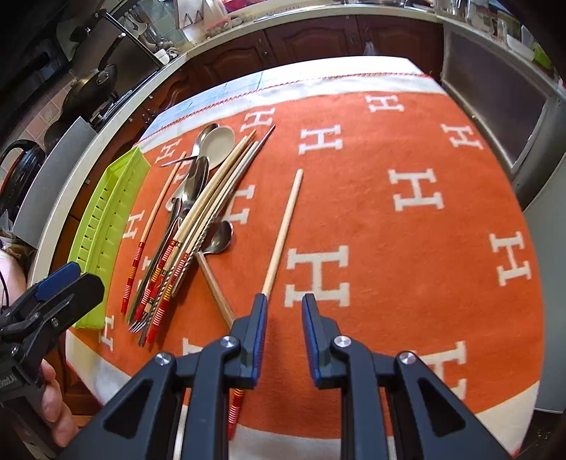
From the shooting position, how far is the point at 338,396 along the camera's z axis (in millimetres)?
112

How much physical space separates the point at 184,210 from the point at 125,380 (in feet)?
0.68

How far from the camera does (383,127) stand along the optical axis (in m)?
0.20

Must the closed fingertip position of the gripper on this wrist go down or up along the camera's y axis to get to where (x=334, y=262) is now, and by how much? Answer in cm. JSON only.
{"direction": "up", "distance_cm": 2.3}

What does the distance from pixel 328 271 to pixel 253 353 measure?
91mm

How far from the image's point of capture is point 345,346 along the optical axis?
0.250 ft

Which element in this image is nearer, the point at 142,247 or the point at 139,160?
the point at 142,247

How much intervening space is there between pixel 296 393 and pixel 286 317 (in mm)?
55

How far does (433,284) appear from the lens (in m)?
0.12

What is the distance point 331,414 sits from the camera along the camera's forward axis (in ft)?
0.35

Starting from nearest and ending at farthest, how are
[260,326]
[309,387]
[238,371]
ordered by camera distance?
[238,371] < [260,326] < [309,387]

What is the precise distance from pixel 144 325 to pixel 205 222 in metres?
0.11

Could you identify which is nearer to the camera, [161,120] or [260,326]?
[260,326]

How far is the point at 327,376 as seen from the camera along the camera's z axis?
0.219ft

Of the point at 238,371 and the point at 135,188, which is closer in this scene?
the point at 238,371

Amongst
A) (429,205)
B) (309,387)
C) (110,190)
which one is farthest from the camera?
(110,190)

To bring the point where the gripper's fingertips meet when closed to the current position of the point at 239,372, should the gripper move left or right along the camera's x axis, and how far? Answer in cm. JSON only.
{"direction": "left", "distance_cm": 1.7}

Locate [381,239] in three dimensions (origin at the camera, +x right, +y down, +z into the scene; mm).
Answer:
(72, -4, 150)

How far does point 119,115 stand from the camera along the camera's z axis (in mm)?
386

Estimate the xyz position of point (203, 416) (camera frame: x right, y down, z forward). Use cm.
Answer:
(-2.2, 4.7, 4.2)

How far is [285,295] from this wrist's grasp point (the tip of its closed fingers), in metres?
0.02

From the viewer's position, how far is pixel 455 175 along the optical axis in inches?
5.87

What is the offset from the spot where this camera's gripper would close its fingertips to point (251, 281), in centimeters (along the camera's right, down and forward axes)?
(-2.6, -0.7, 3.6)

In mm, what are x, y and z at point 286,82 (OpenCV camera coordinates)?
(5, -288, 308)

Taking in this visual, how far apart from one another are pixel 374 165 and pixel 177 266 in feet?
0.66

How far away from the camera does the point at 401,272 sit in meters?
0.14

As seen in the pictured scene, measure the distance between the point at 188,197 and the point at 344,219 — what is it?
0.542 ft
